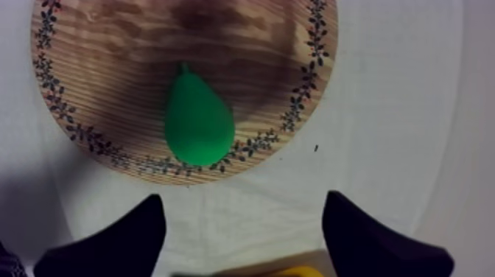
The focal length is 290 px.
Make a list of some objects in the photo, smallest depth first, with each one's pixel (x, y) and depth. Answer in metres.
green toy pear: [199, 128]; 0.220 m
round wooden board: [104, 70]; 0.233 m

